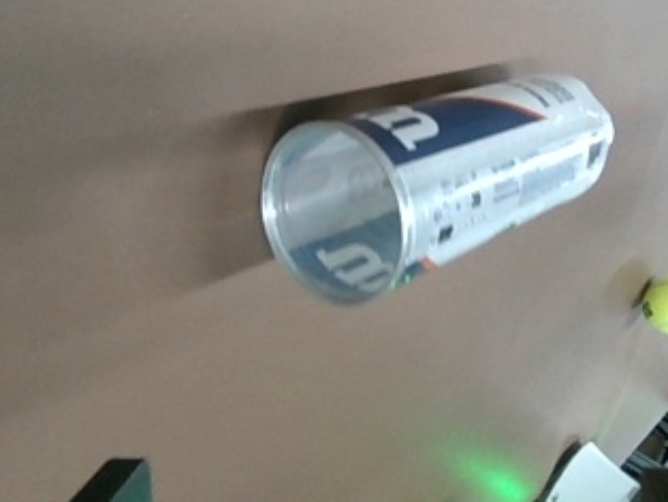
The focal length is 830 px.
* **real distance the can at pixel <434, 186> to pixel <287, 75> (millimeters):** 74
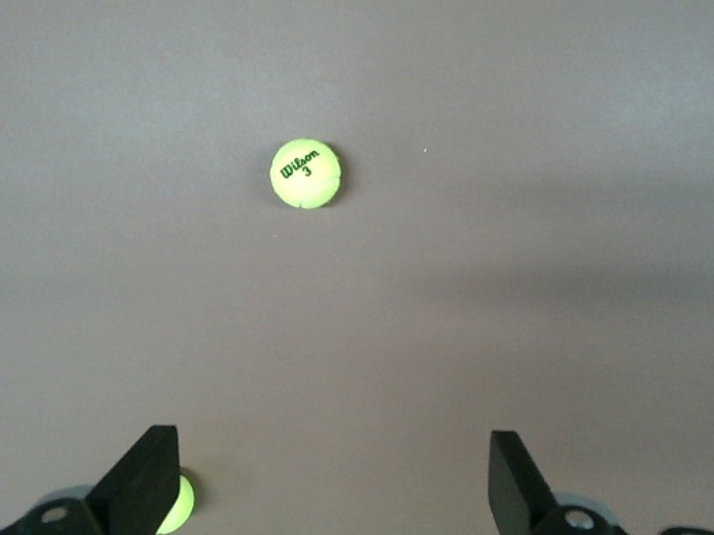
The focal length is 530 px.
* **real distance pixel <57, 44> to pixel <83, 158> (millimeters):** 117
